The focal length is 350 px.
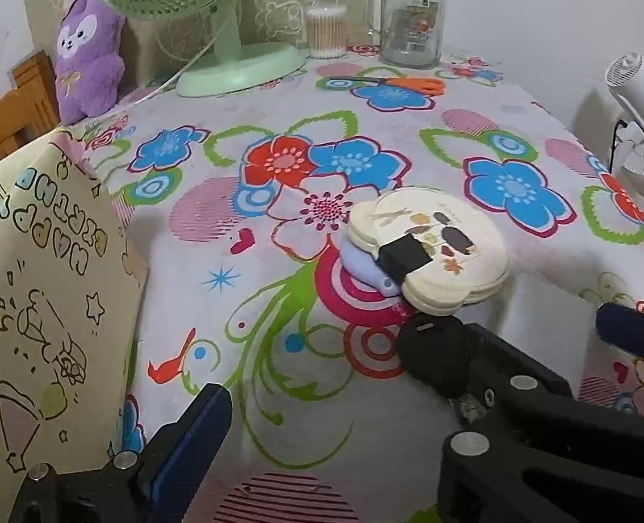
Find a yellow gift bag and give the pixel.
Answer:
[20, 320]

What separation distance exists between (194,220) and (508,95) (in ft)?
1.151

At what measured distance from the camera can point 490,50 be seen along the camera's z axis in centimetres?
47.4

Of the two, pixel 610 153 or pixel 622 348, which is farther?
pixel 610 153

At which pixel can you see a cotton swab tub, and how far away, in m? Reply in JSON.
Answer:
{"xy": [326, 30], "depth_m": 0.400}

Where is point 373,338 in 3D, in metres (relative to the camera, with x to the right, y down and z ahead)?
(0.022, 0.032, 0.144)

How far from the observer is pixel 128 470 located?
67 mm

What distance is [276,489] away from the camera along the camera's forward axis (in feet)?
0.346

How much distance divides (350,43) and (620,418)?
0.570 meters

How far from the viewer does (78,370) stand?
10.0 cm

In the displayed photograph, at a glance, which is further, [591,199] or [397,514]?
[591,199]

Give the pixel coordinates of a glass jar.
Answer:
(414, 19)

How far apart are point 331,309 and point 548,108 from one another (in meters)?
0.676

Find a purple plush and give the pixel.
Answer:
(88, 53)

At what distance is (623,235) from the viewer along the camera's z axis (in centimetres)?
17.4

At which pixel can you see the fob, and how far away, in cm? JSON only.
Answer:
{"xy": [431, 354], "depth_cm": 13.1}

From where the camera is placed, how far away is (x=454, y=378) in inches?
4.83

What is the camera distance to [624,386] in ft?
0.360

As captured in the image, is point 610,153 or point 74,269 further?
point 610,153

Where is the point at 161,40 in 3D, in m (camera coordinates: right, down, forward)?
(-0.270, -0.359, 0.441)

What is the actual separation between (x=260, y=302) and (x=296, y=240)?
0.139 ft

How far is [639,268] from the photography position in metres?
0.154
